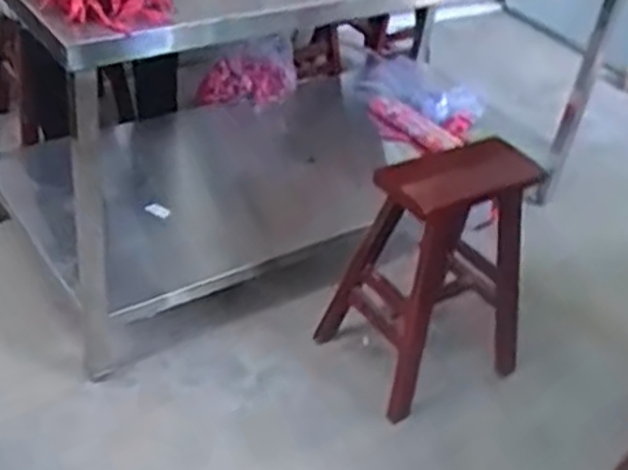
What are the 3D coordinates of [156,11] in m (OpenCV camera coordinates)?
(-0.273, -0.388, 1.440)

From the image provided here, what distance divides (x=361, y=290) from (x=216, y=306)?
0.335 m

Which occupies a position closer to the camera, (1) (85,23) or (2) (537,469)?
(1) (85,23)

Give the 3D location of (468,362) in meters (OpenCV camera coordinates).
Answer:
(0.345, 0.285, 1.859)

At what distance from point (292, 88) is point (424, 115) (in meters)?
0.416

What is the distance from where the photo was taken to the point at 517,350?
75.53 inches

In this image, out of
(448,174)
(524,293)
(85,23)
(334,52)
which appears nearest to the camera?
(85,23)

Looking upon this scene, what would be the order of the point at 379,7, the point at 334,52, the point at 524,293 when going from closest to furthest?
the point at 379,7 < the point at 524,293 < the point at 334,52

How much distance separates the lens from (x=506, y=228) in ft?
5.831

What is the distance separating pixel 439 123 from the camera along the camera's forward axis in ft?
8.296

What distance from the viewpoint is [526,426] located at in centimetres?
176.0

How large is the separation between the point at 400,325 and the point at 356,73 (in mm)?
1199

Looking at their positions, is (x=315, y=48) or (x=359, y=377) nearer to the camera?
(x=359, y=377)

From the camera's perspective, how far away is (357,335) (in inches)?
78.19

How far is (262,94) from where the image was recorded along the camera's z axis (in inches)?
101.17

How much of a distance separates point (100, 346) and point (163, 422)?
0.793 feet

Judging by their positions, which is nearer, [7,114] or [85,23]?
[85,23]

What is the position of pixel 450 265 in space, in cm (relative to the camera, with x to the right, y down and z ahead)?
(32.1, 7.2, 195.3)

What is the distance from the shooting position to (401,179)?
162.1 centimetres

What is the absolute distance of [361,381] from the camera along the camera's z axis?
1.851m

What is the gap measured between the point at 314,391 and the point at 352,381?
91 mm

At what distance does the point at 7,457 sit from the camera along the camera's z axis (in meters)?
1.550
